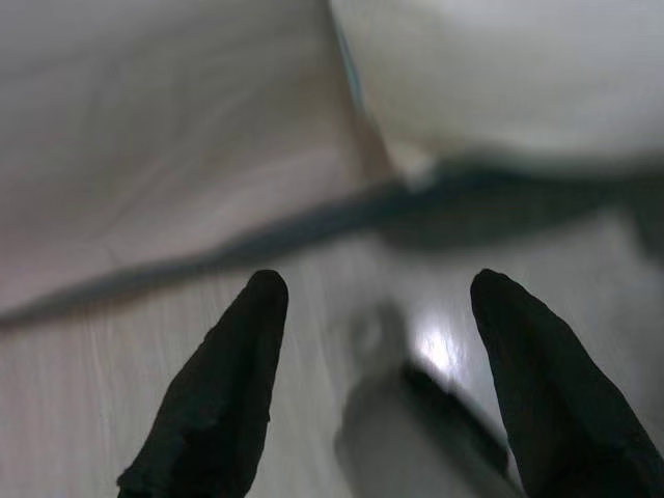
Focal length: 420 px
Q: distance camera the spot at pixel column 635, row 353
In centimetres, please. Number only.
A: 46.3
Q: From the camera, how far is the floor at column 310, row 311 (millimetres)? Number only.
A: 529
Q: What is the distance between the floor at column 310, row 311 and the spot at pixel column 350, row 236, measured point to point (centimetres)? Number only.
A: 10.8
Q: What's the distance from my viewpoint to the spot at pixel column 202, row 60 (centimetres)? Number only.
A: 16.9
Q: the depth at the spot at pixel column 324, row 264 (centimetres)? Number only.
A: 53.8
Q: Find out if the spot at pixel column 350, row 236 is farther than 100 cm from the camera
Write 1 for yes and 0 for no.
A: 0
